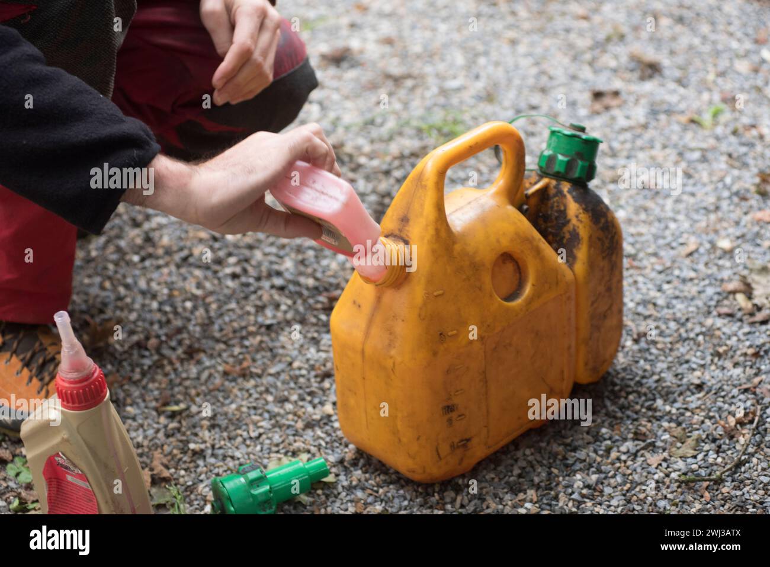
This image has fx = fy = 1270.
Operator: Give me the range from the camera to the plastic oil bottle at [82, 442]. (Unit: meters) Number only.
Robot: 0.998
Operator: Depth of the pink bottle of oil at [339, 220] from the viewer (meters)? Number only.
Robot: 0.992
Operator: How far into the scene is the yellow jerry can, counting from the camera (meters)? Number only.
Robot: 1.075
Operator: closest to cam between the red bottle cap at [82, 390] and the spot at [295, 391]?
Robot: red bottle cap at [82, 390]
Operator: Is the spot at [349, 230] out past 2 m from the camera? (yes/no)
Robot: no
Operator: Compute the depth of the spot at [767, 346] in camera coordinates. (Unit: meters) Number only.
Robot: 1.272
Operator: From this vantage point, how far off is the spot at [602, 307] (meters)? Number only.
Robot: 1.194
